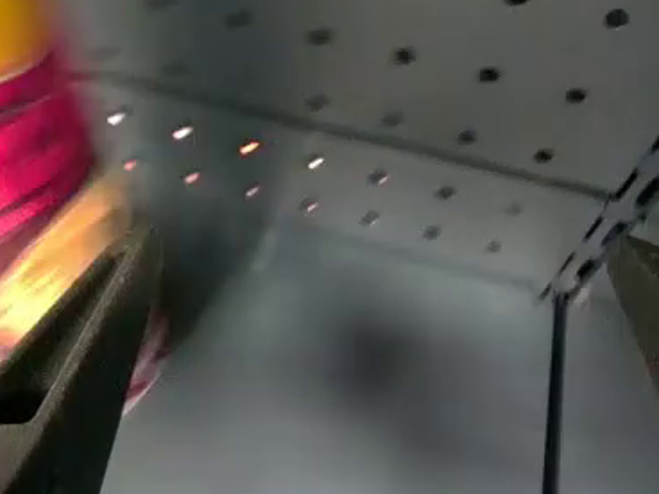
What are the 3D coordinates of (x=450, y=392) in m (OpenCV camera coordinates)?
(0.042, 0.051, 0.196)

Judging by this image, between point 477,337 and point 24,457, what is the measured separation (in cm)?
16.4

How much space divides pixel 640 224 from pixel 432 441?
0.096 m

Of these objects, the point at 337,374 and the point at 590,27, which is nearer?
the point at 590,27

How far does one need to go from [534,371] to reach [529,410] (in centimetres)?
1.5

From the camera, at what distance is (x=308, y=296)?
0.215m

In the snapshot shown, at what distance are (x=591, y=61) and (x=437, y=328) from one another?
0.105 meters

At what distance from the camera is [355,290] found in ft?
0.705

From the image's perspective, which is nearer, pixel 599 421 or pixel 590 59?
pixel 590 59

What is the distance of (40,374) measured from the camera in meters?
0.085

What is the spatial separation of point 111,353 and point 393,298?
0.132m

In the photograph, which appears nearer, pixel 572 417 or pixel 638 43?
pixel 638 43

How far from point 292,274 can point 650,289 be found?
138 mm

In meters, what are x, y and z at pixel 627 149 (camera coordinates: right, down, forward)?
(0.081, -0.027, 0.155)

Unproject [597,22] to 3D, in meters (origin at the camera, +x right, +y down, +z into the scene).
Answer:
(0.061, -0.051, 0.130)

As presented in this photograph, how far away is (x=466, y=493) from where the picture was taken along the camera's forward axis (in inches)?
7.03

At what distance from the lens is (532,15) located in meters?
0.132

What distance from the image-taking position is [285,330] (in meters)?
0.210

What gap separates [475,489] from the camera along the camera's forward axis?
7.06 inches

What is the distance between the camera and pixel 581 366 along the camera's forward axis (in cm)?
20.3

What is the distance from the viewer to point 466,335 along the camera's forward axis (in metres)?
0.207
